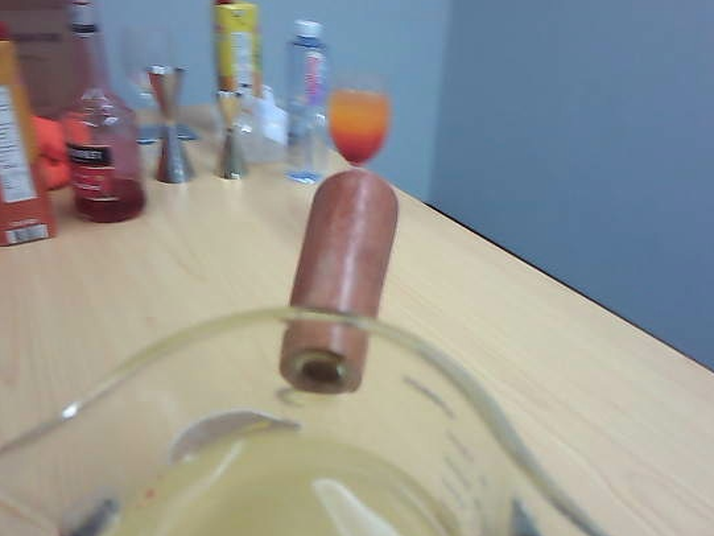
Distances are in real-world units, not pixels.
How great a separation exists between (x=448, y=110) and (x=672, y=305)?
1.260 metres

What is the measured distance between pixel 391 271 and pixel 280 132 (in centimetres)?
43.1

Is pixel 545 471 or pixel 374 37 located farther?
pixel 374 37

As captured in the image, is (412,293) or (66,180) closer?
(412,293)

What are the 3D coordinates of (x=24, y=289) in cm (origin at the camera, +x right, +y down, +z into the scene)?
(-35.1, 2.3, 64.2)

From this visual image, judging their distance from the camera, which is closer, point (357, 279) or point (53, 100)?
point (357, 279)

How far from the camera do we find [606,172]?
1.893 metres

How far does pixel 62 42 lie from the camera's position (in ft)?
3.134

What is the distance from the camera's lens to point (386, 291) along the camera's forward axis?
689mm

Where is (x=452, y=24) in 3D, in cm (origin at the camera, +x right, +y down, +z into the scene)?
(38.9, -99.6, 246.7)

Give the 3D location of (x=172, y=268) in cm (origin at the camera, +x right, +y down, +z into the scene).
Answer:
(-21.5, 0.1, 70.4)

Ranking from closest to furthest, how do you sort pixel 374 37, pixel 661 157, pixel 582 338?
pixel 582 338
pixel 661 157
pixel 374 37

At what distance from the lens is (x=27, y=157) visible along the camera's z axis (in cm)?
68.7

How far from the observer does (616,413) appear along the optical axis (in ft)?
1.735

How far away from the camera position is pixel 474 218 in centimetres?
256.1

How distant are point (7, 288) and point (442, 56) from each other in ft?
7.308

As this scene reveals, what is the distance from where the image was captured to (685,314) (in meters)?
1.730

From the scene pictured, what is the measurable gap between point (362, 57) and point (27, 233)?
1.835 metres

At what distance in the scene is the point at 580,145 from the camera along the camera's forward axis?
6.464 ft

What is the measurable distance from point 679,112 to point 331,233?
71.70 inches

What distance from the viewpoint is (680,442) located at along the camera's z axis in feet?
1.644

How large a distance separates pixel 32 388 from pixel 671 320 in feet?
5.730

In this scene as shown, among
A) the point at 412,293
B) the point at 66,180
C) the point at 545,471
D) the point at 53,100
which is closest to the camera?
the point at 545,471
